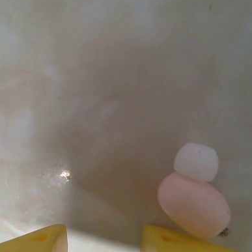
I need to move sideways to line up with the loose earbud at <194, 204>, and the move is 3 cm right.
